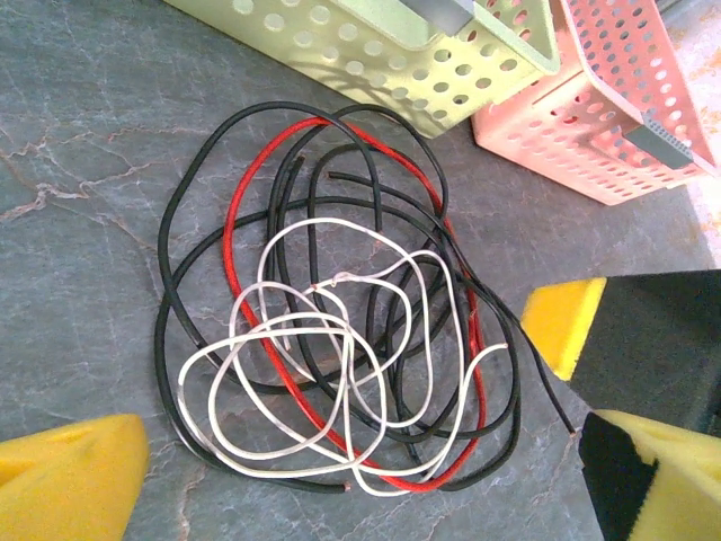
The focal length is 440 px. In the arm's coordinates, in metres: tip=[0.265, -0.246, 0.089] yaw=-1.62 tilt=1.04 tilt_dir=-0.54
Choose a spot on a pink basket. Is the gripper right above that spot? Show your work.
Pink basket: at (569, 129)
Spot straight below the gripper: (239, 446)
Error right in the picture ≈ 0.184 m
Error up in the picture ≈ 0.190 m
Picture right, in the arm's axes = (cos(yaw), sin(yaw)) = (cos(-1.62), sin(-1.62)) = (-0.049, -0.999)
Picture up, in the arm's axes = (-sin(yaw), cos(yaw)) = (0.999, -0.049)
Move = error right × picture right + error up × picture up = 0.184 × (-0.049, -0.999) + 0.190 × (0.999, -0.049) = (0.181, -0.193) m
New position = tip + move = (0.265, -0.246) + (0.181, -0.193) = (0.446, -0.439) m
Distance to move = √(0.181² + (-0.193)²) = 0.265 m
Lined up (within 0.02 m)? 0.265 ≥ 0.02, so no
